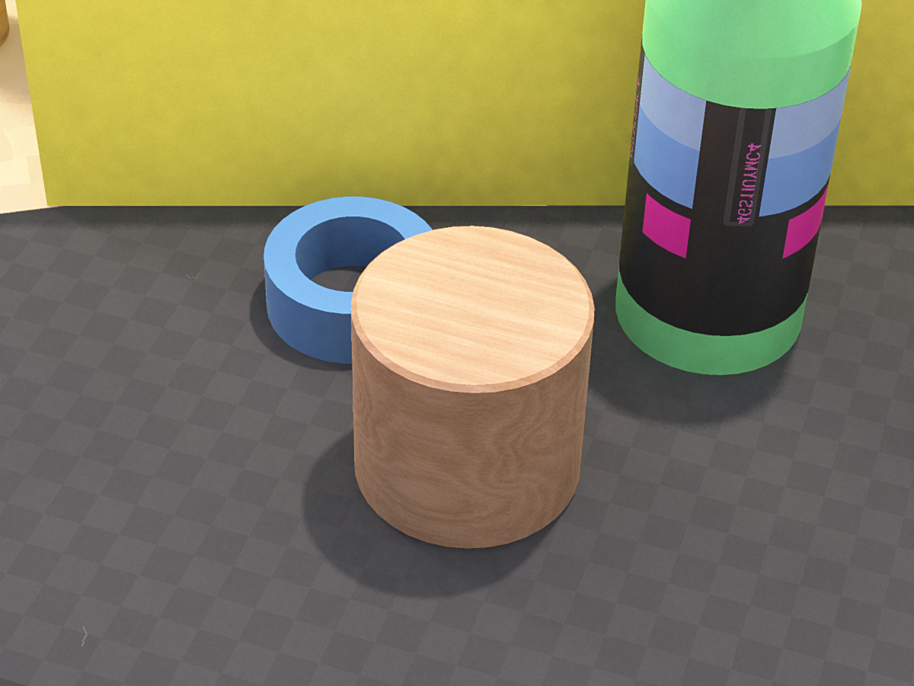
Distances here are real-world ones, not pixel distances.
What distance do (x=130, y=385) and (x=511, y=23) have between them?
0.146 m

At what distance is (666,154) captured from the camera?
20.69 inches

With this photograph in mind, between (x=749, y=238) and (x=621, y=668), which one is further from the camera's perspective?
(x=749, y=238)

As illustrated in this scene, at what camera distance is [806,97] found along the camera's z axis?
0.506 meters

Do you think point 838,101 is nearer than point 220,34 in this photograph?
Yes

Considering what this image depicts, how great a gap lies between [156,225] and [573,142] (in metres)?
0.126

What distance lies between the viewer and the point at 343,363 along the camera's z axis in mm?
569

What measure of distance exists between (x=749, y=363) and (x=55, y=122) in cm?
21.1

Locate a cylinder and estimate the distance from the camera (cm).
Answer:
[470,385], 48.1 cm

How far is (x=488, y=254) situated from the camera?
20.23 inches

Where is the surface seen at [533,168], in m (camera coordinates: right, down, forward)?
(0.023, -0.052, 0.609)

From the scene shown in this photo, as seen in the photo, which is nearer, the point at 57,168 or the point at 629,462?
the point at 629,462

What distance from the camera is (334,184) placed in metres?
0.611

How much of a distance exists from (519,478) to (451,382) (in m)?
0.038

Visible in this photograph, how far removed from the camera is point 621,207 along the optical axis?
61.9cm

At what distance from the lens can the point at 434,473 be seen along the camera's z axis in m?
0.502

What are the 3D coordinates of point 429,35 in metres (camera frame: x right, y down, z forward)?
(-0.008, -0.086, 0.575)

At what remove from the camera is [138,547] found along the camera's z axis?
0.519m
